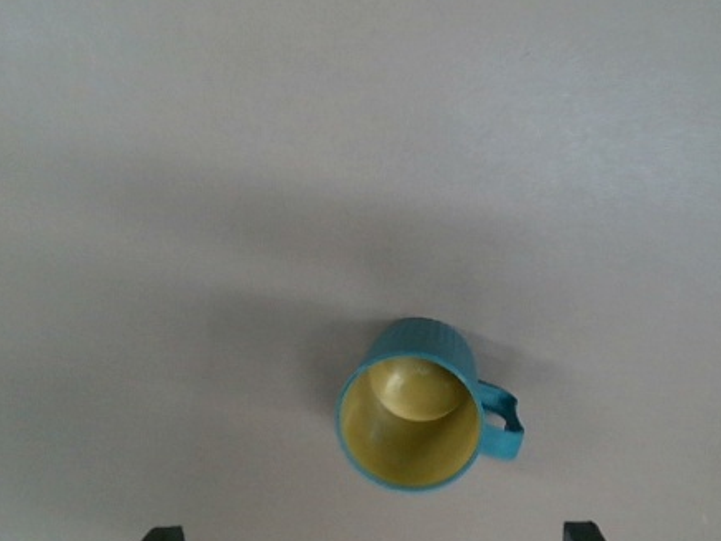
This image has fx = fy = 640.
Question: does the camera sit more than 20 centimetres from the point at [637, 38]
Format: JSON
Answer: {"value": true}

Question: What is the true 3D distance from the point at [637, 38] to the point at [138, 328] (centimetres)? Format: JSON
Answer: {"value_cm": 38}

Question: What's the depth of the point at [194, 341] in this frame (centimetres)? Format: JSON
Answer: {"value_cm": 46}

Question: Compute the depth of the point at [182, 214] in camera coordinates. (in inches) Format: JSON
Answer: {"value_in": 18}

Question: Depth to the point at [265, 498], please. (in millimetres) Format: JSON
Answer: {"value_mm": 472}

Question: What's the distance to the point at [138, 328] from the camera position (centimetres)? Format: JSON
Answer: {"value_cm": 47}

